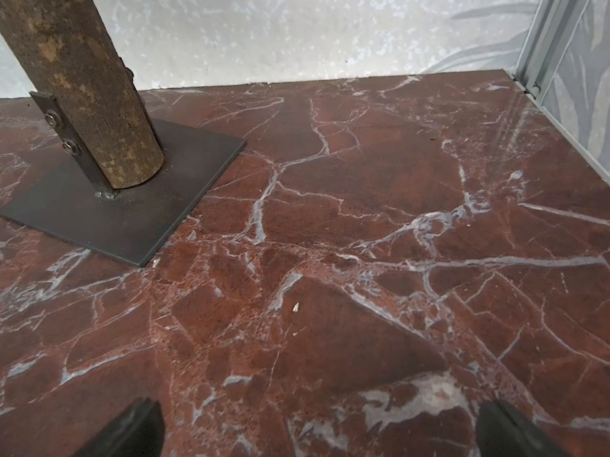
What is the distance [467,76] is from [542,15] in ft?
0.342

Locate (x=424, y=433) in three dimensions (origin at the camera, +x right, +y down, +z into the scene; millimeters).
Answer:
(57, 90, 157)

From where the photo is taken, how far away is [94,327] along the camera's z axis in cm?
20.5

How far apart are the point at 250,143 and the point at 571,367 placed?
0.915 feet

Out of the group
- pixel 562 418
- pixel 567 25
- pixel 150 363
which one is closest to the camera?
pixel 562 418

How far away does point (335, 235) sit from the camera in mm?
237

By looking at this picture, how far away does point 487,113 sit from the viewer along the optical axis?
12.76 inches

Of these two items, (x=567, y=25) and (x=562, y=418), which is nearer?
(x=562, y=418)

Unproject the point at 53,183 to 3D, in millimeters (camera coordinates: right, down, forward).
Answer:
(-211, -35, 289)

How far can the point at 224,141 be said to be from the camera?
1.024ft

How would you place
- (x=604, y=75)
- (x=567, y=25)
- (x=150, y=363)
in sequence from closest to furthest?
(x=150, y=363) < (x=604, y=75) < (x=567, y=25)

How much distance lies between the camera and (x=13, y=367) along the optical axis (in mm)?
192

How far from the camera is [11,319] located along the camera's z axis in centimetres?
21.2

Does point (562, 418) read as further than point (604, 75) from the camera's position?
No

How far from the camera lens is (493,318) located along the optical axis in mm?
190

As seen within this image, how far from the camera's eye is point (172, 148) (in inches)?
12.14

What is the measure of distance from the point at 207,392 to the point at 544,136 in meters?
0.334

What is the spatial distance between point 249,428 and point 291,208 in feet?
0.466

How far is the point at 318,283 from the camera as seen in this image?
0.214 metres

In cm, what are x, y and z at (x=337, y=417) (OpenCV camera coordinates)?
(1.6, 8.6, 16.5)

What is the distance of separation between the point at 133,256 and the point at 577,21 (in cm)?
48.5

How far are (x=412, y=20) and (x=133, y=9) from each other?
315mm

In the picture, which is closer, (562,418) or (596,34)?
(562,418)
